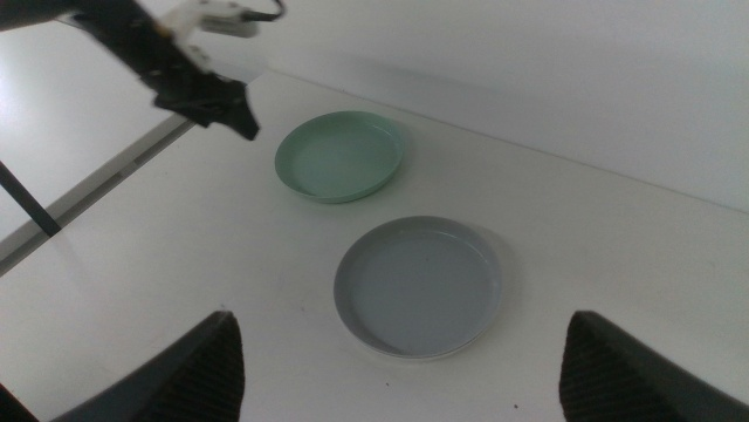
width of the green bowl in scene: 18.0 cm
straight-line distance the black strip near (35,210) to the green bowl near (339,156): 40.2 cm
